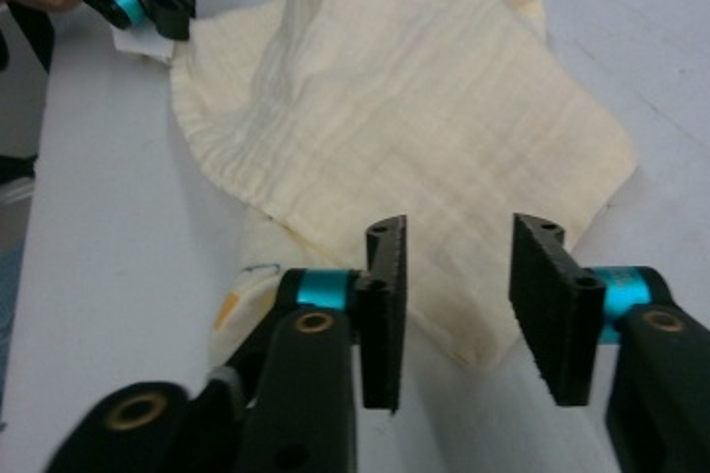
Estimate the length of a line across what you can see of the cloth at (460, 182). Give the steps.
True size ≈ 16.3 cm
Edge pixels: (213, 182), (624, 182)
Size in the image = 624 − 213 = 411 px
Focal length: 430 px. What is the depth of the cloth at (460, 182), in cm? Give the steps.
Distance = focal length × true size ÷ size in the image = 430 × 16.3 ÷ 411 = 17.1 cm
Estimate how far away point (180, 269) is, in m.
0.165
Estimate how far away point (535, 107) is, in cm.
16.8
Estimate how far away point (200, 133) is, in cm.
20.7
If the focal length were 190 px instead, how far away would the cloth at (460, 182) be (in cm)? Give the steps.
Distance = focal length × true size ÷ size in the image = 190 × 16.3 ÷ 411 = 7.5 cm
